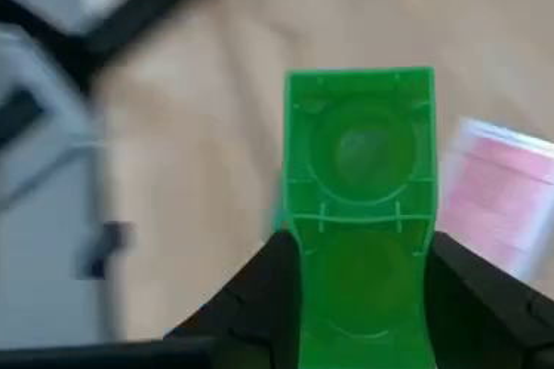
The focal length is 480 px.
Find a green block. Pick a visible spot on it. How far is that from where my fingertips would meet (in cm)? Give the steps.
Where the fingertips would meet: pixel (365, 252), depth ~ 10.9 cm
Green block: pixel (362, 187), depth ~ 9.9 cm
Forward = object depth - fingertip depth = 9.9 - 10.9 = -1.0 cm
Right of the fingertips ~ -0.2 cm
Down from the fingertips ~ -1.5 cm
Total distance = sqrt(forward**2 + right**2 + down**2) = sqrt((-1.0)**2 + (-0.2)**2 + (-1.5)**2) = 1.8 cm
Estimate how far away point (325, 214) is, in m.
0.099
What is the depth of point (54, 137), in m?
0.552
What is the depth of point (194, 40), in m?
0.490
